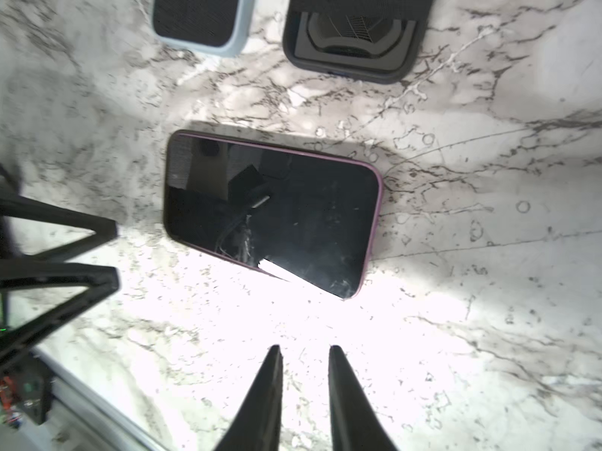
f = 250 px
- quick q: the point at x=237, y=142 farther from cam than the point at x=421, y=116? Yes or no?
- yes
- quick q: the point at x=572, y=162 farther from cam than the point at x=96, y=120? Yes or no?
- no
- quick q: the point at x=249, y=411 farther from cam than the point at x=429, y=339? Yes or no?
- no
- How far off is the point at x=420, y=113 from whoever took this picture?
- The estimated depth of the point at x=420, y=113 from the camera is 5.1 inches.
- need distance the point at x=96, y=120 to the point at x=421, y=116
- Taking depth into account, the point at x=96, y=120 and the point at x=421, y=116 are 10.0 inches apart.
